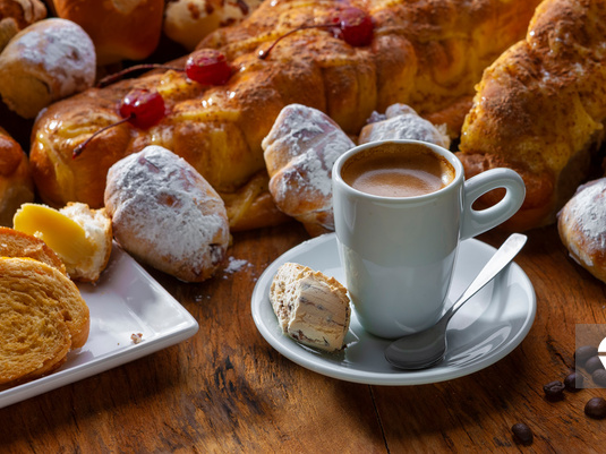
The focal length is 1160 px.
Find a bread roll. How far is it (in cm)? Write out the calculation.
Position in the image: (167, 214)
Edges: (121, 160), (214, 271)
Apparent span = √((214 - 121)² + (271 - 160)²) = 145 px
True span ≈ 6.7 cm
Distance from the camera = focal length × true span / apparent span = 1160 × 6.7 / 145 = 53.6 cm
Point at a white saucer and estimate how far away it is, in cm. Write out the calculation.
Position in the image: (366, 350)
Edges: (255, 320), (534, 318)
Apparent span = √((534 - 255)² + (320 - 318)²) = 279 px
True span ≈ 11.6 cm
Distance from the camera = focal length × true span / apparent span = 1160 × 11.6 / 279 = 48.2 cm
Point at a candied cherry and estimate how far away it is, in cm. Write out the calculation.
Position in the image: (341, 27)
Edges: (259, 51), (374, 23)
Apparent span = √((374 - 259)² + (51 - 23)²) = 118 px
True span ≈ 6.4 cm
Distance from the camera = focal length × true span / apparent span = 1160 × 6.4 / 118 = 62.9 cm
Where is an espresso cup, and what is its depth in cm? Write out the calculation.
Position in the image: (408, 229)
Edges: (367, 331), (440, 147)
Apparent span = √((440 - 367)² + (331 - 147)²) = 198 px
True span ≈ 8.0 cm
Distance from the camera = focal length × true span / apparent span = 1160 × 8.0 / 198 = 46.9 cm
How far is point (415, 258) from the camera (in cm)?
46.6
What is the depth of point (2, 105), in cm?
63.6
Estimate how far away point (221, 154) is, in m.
0.597
